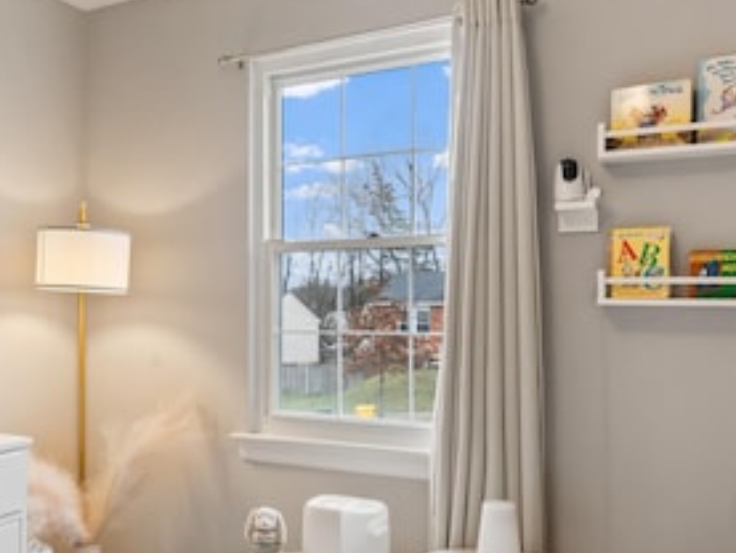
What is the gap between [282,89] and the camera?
2646mm

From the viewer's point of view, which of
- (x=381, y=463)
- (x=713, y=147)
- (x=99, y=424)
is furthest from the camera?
(x=99, y=424)

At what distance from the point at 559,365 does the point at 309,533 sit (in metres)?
0.87

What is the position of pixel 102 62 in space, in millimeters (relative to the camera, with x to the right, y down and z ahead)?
(-1116, -887, 2860)

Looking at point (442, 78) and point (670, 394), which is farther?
point (442, 78)

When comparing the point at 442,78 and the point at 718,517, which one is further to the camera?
the point at 442,78

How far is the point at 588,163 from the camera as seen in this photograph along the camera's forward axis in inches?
83.2

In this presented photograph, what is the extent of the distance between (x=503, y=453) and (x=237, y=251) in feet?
3.87

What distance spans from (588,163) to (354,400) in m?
1.09

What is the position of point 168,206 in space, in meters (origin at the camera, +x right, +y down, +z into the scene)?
(-0.79, -0.27, 2.70)

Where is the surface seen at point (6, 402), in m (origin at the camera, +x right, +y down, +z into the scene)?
(-1.35, 0.47, 2.48)

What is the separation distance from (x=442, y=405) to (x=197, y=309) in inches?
40.7

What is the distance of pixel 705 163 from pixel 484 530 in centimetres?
115

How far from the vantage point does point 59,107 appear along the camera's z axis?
2.76 metres

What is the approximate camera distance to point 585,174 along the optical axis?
2110mm

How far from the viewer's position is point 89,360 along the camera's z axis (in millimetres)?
2811

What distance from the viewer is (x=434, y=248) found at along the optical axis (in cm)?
238

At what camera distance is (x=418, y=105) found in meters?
2.43

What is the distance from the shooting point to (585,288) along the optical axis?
210 cm

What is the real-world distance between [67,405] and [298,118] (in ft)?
4.83

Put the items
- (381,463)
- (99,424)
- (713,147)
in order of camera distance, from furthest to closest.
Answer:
(99,424) > (381,463) > (713,147)

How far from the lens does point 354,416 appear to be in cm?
247

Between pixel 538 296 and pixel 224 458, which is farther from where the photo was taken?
pixel 224 458
